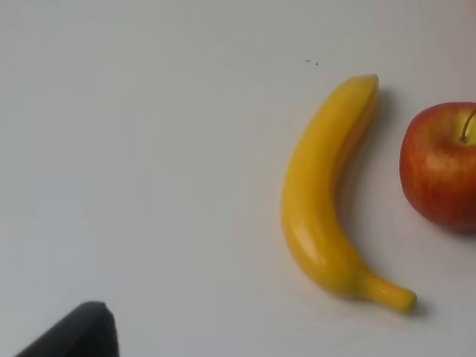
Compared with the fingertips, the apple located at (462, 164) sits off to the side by 89 millimetres right.
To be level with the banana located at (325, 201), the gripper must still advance 277 millimetres.
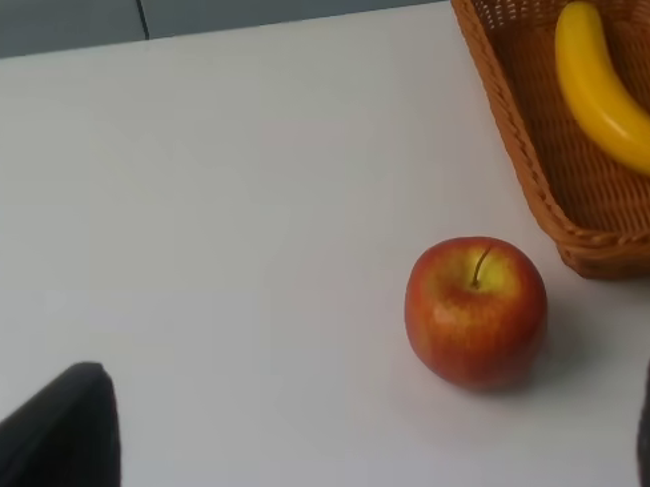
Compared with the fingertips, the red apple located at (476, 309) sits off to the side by 62 millimetres right.
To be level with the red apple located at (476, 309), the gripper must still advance 258 millimetres.
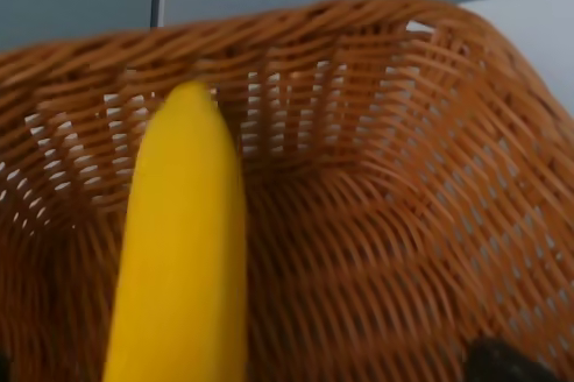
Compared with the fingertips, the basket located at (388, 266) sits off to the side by 56 millimetres right.
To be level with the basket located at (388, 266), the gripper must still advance 103 millimetres.
